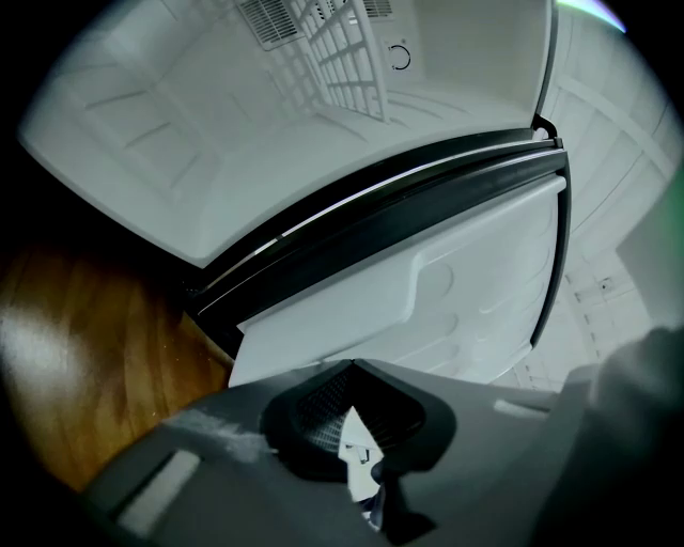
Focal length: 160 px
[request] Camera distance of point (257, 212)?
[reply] about 4.5 in
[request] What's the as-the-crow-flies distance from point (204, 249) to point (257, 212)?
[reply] about 2.7 in
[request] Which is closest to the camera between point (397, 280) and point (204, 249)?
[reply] point (397, 280)
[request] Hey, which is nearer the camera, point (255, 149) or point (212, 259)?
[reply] point (212, 259)
